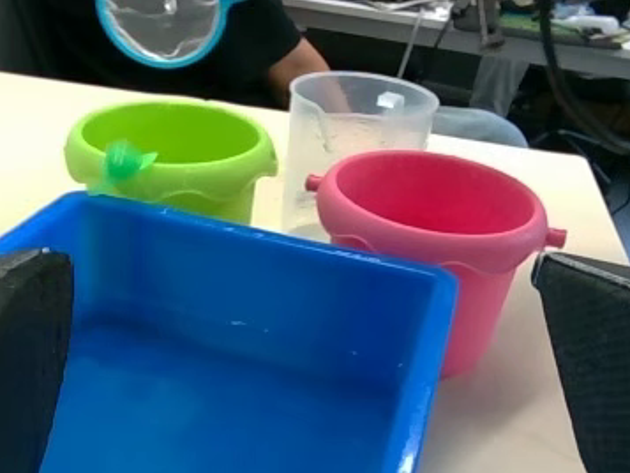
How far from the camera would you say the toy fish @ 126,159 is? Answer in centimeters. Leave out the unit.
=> 35.5
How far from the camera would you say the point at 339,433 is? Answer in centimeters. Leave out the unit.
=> 31.1
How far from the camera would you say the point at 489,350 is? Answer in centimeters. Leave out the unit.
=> 40.1
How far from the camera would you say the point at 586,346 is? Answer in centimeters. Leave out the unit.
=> 8.7
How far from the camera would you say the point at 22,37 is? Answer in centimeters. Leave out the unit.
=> 104.5
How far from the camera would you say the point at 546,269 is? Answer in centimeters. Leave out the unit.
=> 9.7
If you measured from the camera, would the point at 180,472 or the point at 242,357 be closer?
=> point at 180,472
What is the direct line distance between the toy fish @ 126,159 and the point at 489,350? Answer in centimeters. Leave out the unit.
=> 22.8
